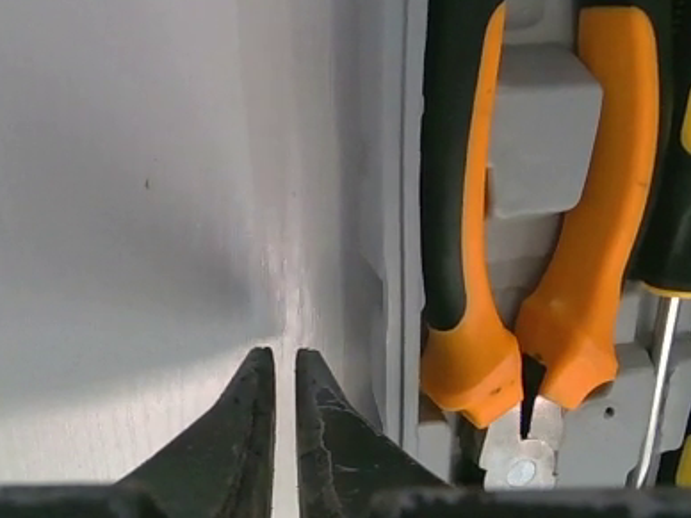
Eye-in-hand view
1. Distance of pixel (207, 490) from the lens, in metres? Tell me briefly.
The camera sees pixel (207, 490) at a depth of 0.074 m.
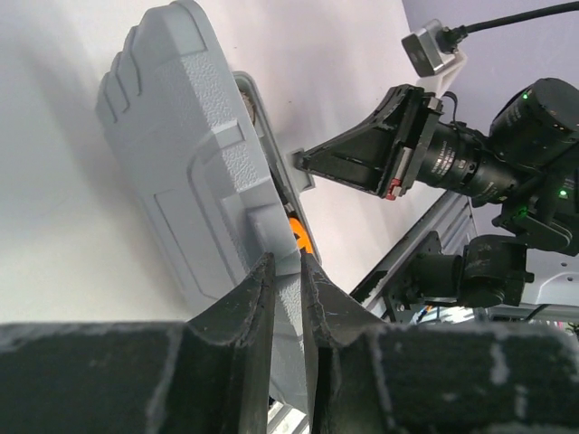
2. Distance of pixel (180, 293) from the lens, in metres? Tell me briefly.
The camera sees pixel (180, 293) at a depth of 0.261 m.
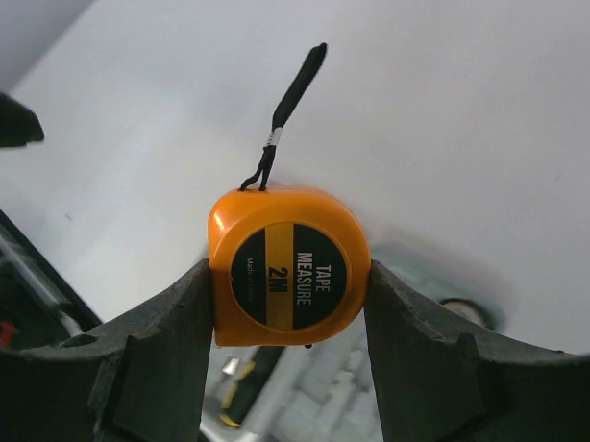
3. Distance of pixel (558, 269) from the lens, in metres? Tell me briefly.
The camera sees pixel (558, 269) at a depth of 0.296 m.
